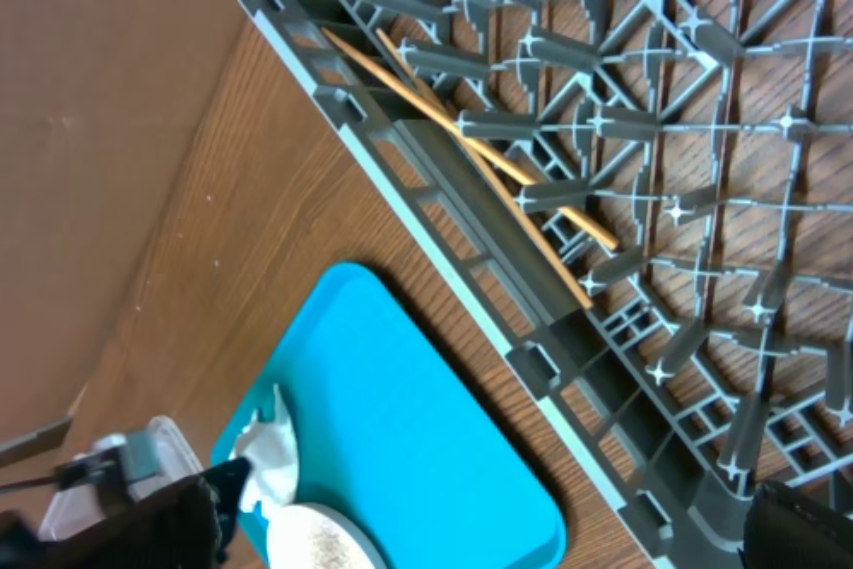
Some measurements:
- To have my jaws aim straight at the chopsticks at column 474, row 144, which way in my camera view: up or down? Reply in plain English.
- Up from the camera's view.
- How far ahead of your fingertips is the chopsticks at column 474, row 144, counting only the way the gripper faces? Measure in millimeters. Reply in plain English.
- The chopsticks at column 474, row 144 is 287 millimetres ahead.
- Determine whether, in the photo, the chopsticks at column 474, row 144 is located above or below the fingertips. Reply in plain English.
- In the photo, the chopsticks at column 474, row 144 is above the fingertips.
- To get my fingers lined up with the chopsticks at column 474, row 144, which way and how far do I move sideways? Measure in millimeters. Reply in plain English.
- Something like 5 millimetres left.
